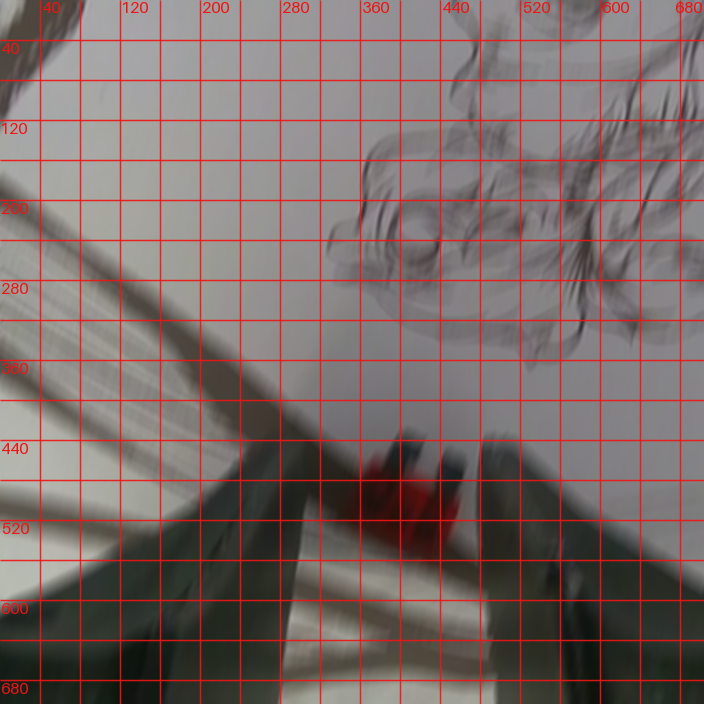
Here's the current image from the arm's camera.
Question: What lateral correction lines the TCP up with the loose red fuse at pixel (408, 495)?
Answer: Right 0.7 centimetres.

